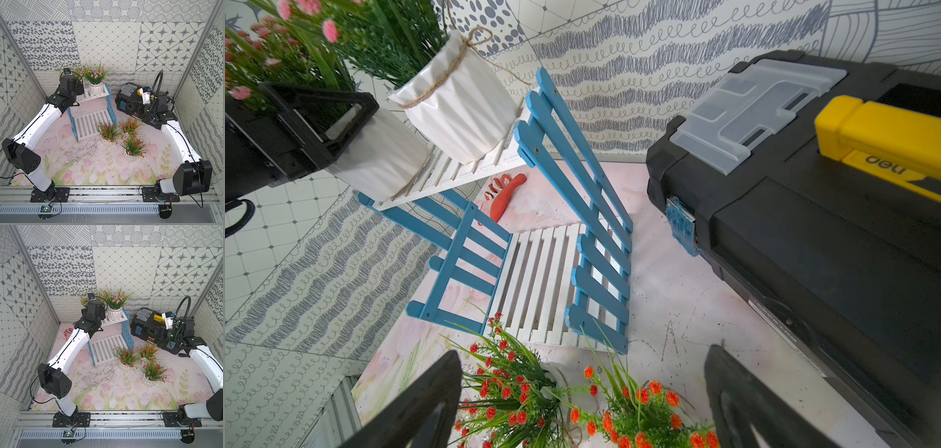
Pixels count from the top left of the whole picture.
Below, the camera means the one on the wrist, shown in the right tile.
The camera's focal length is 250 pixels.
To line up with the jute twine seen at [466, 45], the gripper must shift left.
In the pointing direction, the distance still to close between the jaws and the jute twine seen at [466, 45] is 7.9 inches.
